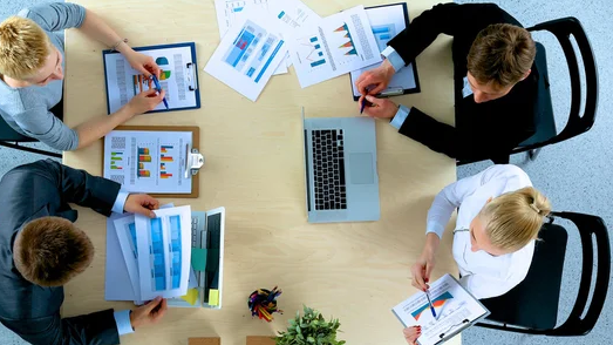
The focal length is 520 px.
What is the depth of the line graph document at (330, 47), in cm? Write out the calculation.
Edges: (291, 60), (372, 33)
True size ≈ 28.4 cm
Apparent size = √((372 − 291)² + (60 − 33)²) = 85 px
Distance = focal length × true size ÷ apparent size = 520 × 28.4 ÷ 85 = 173.7 cm
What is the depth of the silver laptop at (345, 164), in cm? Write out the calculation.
Edges: (341, 117), (341, 222)
True size ≈ 33.5 cm
Apparent size = 222 − 117 = 105 px
Distance = focal length × true size ÷ apparent size = 520 × 33.5 ÷ 105 = 165.9 cm
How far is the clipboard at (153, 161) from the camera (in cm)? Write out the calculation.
Edges: (103, 161), (204, 161)
True size ≈ 32.7 cm
Apparent size = 204 − 103 = 101 px
Distance = focal length × true size ÷ apparent size = 520 × 32.7 ÷ 101 = 168.4 cm
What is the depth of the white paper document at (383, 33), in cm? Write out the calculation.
Edges: (386, 3), (386, 97)
True size ≈ 31.2 cm
Apparent size = 97 − 3 = 94 px
Distance = focal length × true size ÷ apparent size = 520 × 31.2 ÷ 94 = 172.6 cm
